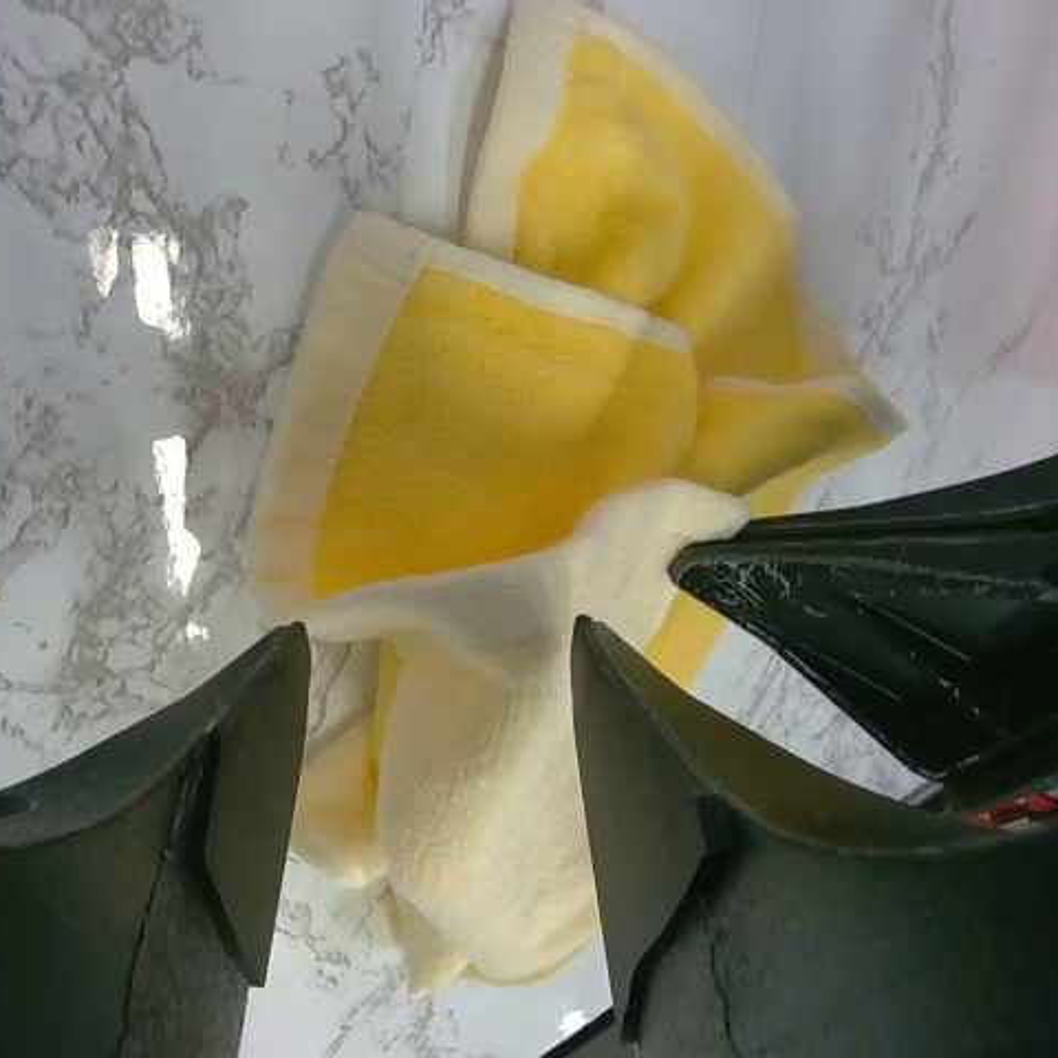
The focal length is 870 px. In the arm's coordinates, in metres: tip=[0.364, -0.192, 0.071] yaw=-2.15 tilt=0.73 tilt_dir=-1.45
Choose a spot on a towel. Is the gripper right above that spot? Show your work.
Towel: pixel (560, 397)
Where the gripper would land: (292, 526)
Gap right in the picture ≈ 0.066 m
Gap up in the picture ≈ 0.022 m
Picture right, in the arm's axes = (cos(yaw), sin(yaw)) = (cos(-2.15), sin(-2.15)) = (-0.547, -0.837)
Picture up, in the arm's axes = (-sin(yaw), cos(yaw)) = (0.837, -0.547)
Move = gap right · picture right + gap up · picture up = 0.066 · (-0.547, -0.837) + 0.022 · (0.837, -0.547) = (-0.018, -0.067) m
Target = tip + move = (0.364, -0.192) + (-0.018, -0.067) = (0.346, -0.259) m
Length of the move = √((-0.018)² + (-0.067)²) = 0.069 m
Lined up (within 0.02 m)? 0.069 ≥ 0.02, so no
